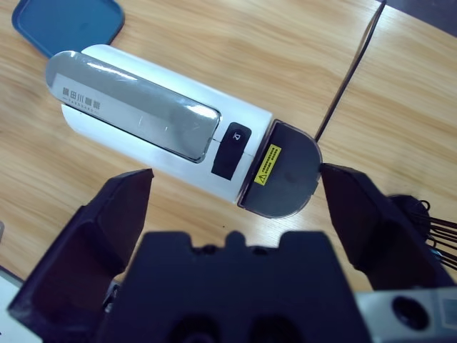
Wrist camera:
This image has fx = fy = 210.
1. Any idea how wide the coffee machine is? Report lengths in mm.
92
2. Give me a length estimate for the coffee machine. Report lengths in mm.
283
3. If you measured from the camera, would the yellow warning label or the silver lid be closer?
silver lid
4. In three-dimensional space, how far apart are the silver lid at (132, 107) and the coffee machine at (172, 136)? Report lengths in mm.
44
